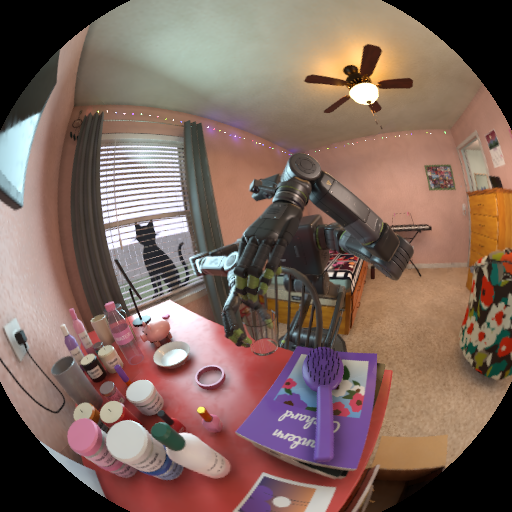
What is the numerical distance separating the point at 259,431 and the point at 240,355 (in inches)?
10.36

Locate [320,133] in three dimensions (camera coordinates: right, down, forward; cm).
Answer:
(104.2, -197.8, 214.9)

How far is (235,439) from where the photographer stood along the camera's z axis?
0.165m

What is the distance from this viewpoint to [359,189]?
8.250ft

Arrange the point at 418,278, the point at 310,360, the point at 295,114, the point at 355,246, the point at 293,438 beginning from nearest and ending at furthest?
the point at 293,438
the point at 310,360
the point at 355,246
the point at 295,114
the point at 418,278

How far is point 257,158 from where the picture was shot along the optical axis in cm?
212.6

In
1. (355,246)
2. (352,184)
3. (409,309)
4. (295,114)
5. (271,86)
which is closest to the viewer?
(355,246)

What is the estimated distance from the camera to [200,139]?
1.290 metres

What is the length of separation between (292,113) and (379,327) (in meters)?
2.577

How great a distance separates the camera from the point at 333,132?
2.090 metres

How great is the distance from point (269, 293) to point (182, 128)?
1948 mm

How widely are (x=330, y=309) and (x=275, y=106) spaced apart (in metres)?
2.219

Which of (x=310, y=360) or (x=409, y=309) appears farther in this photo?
(x=409, y=309)

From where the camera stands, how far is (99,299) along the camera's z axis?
725 mm

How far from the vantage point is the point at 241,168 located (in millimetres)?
1890

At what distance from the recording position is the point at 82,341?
33.7cm

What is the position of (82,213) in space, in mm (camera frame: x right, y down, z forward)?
(-1065, -261, 645)

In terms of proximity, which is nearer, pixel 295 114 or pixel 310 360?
pixel 310 360

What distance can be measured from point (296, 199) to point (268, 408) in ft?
1.098

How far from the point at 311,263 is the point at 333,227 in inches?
7.55

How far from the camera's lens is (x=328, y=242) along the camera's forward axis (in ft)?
2.136

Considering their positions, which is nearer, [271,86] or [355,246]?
[355,246]

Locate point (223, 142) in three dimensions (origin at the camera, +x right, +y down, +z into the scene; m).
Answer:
(-0.376, -1.313, 1.666)
